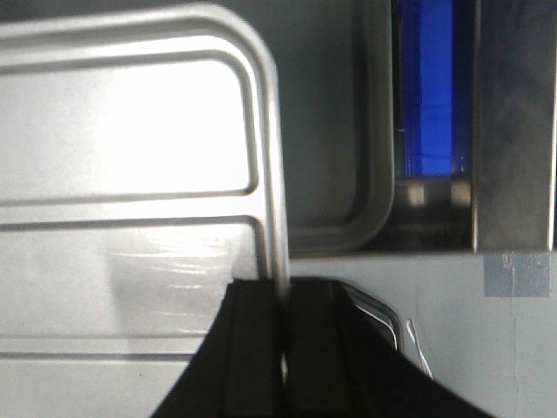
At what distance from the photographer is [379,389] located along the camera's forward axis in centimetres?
6.9

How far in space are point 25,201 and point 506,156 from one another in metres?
0.201

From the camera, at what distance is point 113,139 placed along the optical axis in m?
0.130

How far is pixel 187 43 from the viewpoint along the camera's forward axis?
122 millimetres

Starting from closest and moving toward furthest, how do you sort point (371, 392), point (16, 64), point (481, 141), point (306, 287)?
point (371, 392) → point (306, 287) → point (16, 64) → point (481, 141)

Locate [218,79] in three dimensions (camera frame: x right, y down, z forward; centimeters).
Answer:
(-1.7, -3.3, 12.4)

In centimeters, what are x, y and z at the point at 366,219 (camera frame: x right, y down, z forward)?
(4.7, 1.2, 22.7)

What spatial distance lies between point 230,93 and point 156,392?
0.325ft

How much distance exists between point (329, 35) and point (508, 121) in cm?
9.7

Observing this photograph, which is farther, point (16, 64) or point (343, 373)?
point (16, 64)

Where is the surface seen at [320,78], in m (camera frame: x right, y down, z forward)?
(0.023, -0.062, 0.230)

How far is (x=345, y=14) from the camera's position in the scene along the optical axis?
22.1cm

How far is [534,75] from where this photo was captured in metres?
0.197

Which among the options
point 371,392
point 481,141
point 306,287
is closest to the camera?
point 371,392

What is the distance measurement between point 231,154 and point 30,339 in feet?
0.306

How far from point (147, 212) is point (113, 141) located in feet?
0.077

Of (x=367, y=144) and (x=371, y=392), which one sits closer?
(x=371, y=392)

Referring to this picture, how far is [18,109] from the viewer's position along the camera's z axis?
13.2 cm

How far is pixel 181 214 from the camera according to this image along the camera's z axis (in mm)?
131

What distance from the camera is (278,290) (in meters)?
0.110

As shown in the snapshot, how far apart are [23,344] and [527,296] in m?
1.029

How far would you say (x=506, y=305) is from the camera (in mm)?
936
